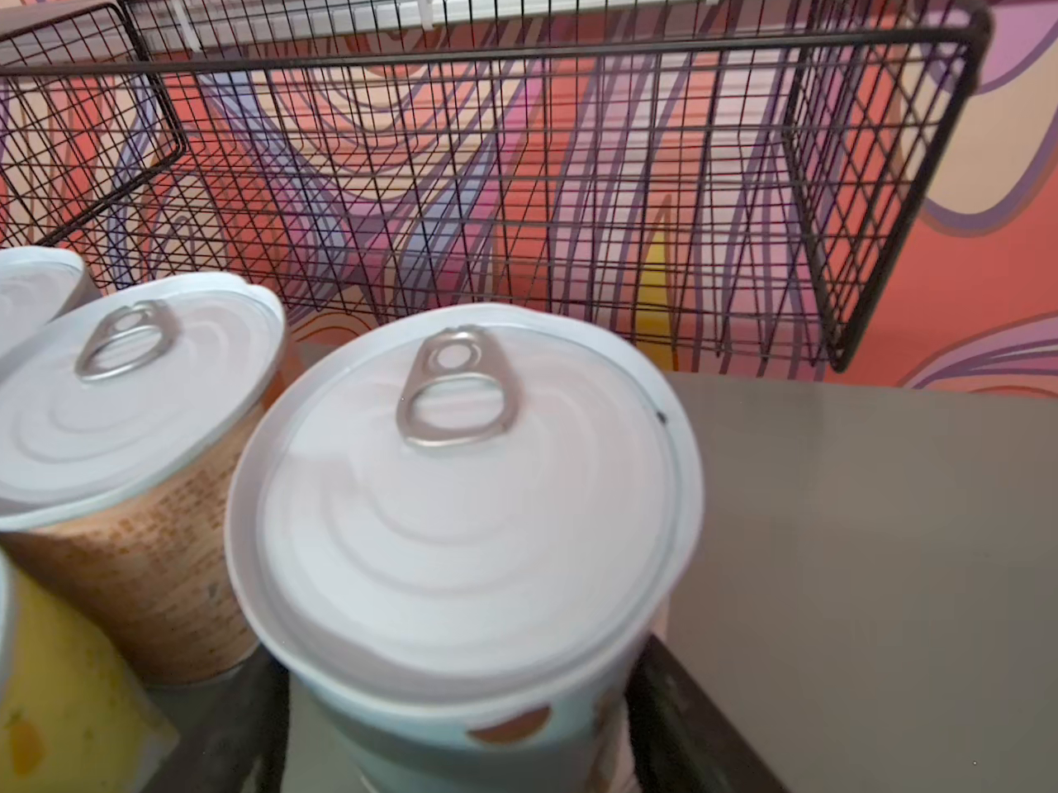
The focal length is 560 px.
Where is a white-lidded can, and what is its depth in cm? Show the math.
Location: (466, 499)
Endpoints: (229, 498), (651, 622)
Apparent span = √((651 - 229)² + (622 - 498)²) = 440 px
True span ≈ 6.3 cm
Distance from the camera = focal length · true span / apparent span = 560 · 6.3 / 440 = 8.0 cm
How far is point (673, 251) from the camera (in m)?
0.36
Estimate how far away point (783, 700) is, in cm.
11.2
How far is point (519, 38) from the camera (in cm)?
31.6
